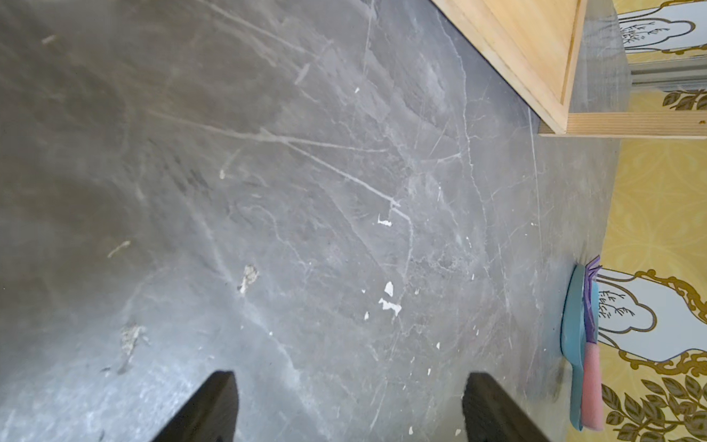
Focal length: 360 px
### Is the distance from the camera to the spot at pixel (473, 352) smaller than the distance from the camera to the spot at pixel (416, 279)? Reply YES or NO.
NO

### Tell me the distance from the viewpoint to the spot at pixel (61, 433). Round it.
4 inches

### How far is the spot at pixel (355, 192) from where the picture was taken? Round it.
7 inches

### Estimate the distance from the camera to the spot at pixel (546, 184). Round it.
16 inches

### Please tell me the depth of the spot at pixel (691, 157) as seen from the camera. Round it.
25 inches

### What's the distance from my viewpoint to the spot at pixel (274, 201)? Round it.
6 inches

